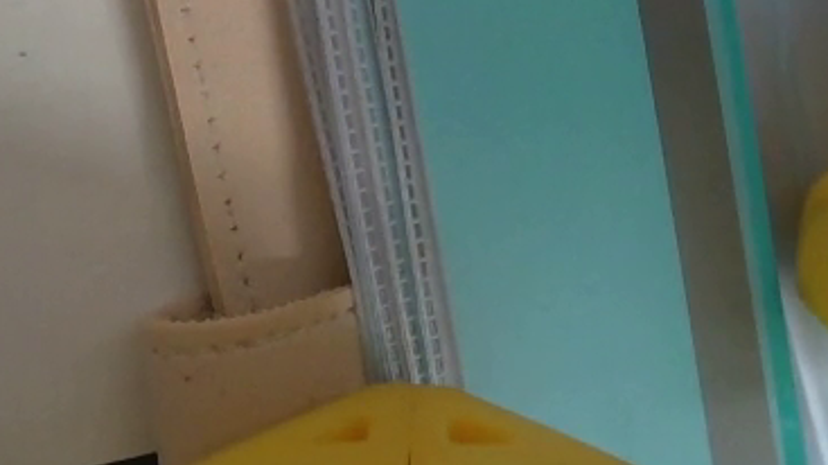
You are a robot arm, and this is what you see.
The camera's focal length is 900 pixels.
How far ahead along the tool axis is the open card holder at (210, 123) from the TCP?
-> 1.8 centimetres
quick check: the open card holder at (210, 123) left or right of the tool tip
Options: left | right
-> left
